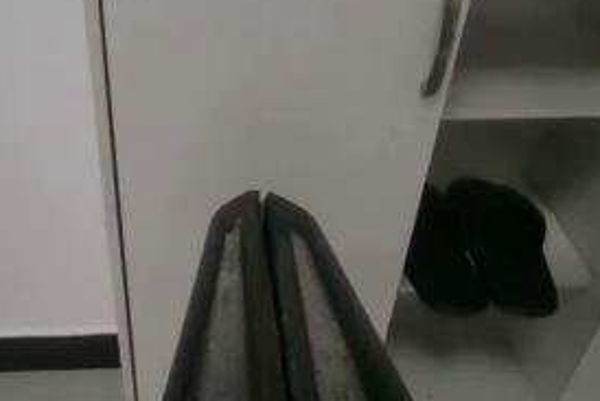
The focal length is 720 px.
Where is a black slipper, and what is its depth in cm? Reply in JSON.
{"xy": [504, 226], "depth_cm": 82.7}
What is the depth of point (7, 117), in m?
0.868
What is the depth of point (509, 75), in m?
0.682
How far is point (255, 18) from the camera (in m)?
0.490
